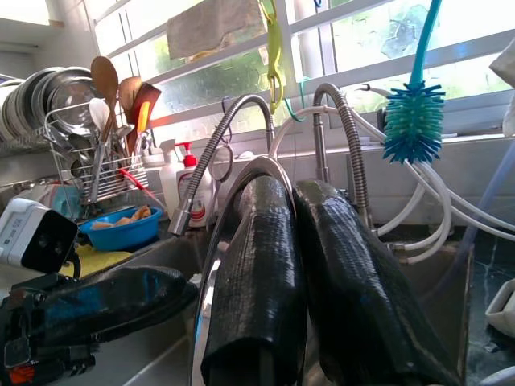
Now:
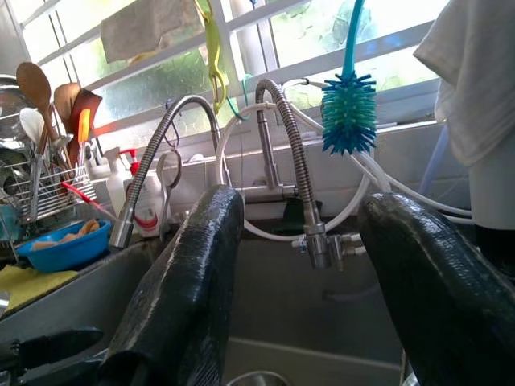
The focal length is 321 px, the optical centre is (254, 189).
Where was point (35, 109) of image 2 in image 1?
[102, 100]
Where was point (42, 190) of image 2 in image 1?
[102, 174]
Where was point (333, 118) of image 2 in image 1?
[398, 127]
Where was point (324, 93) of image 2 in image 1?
[389, 101]
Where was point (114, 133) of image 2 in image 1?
[169, 125]
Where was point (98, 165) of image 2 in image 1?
[151, 154]
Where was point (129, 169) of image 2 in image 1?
[182, 161]
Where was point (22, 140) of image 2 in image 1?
[88, 127]
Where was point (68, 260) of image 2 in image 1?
[123, 242]
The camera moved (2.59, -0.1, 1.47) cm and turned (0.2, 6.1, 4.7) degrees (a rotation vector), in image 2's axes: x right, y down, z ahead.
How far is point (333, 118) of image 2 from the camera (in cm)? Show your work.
Match in image 1: (398, 127)
Lens distortion: small
Corrected for the turn = (398, 127) rotated by (-0.2, -6.1, -4.7) degrees = (353, 121)
Disparity in x = 353 - 333 = 20 px
Pixels from centre = 353 - 254 = 99 px
Depth = (focal length · move right - pixels from centre · move ahead) / disparity = (321 · 2.59 - 99 · 1.47) / 20 = (831.39 - 145.53) / 20 = 685.86 / 20 = 34.3 cm
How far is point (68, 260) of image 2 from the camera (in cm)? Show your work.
Match in image 1: (123, 242)
Lens distortion: small
Corrected for the turn = (123, 242) rotated by (-0.2, -6.1, -4.7) degrees = (86, 258)
Disparity in x = 86 - 68 = 18 px
Pixels from centre = 86 - 254 = -168 px
Depth = (focal length · move right - pixels from centre · move ahead) / disparity = (321 · 2.59 - (-168) · 1.47) / 18 = (831.39 - (-246.96)) / 18 = 1078.35 / 18 = 59.9 cm
